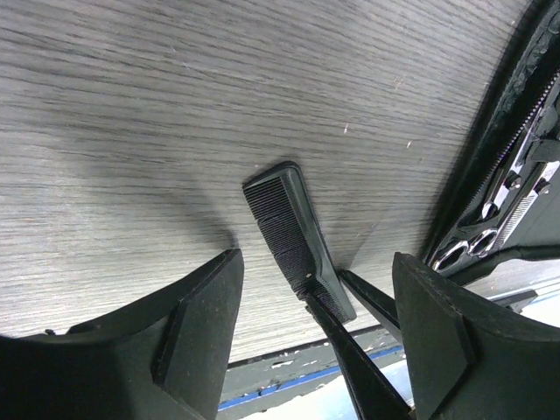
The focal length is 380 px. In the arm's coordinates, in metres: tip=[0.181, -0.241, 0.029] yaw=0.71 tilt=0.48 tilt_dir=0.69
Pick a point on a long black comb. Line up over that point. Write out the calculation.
Long black comb: at (275, 192)
Going straight down, the gripper lands at: (300, 233)
Offset right in the image: about -0.007 m
Offset up in the image: about 0.027 m
Image right, in the arm's axes = (cos(yaw), sin(yaw)) = (cos(0.71), sin(0.71)) = (0.758, 0.652)
Image up, in the arm's axes = (-sin(yaw), cos(yaw)) = (-0.652, 0.758)
Move = offset right * image right + offset up * image up = -0.007 * (0.758, 0.652) + 0.027 * (-0.652, 0.758) = (-0.023, 0.016) m
Goal = tip + move = (0.181, -0.241) + (-0.023, 0.016) = (0.158, -0.225) m
Length of the move = sqrt((-0.023)^2 + 0.016^2) = 0.028 m
Already lined up (within 0.02 m)? 0.028 >= 0.02, so no
